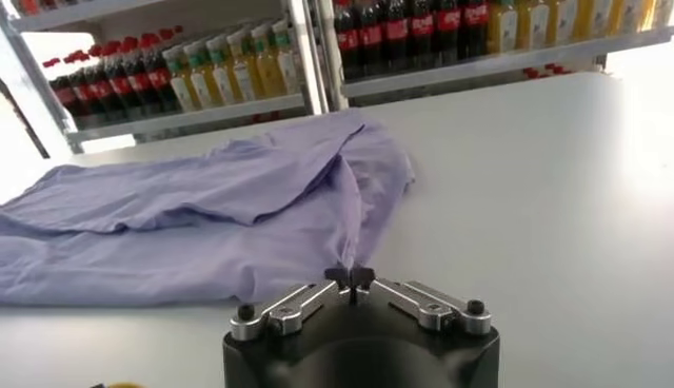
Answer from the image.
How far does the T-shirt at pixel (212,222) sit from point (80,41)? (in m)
1.65 m
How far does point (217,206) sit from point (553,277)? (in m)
0.28 m
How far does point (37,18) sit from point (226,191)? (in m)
1.21 m
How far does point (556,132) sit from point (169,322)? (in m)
0.40 m
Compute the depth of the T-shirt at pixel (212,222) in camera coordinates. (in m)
0.33 m
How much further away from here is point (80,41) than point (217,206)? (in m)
1.13 m
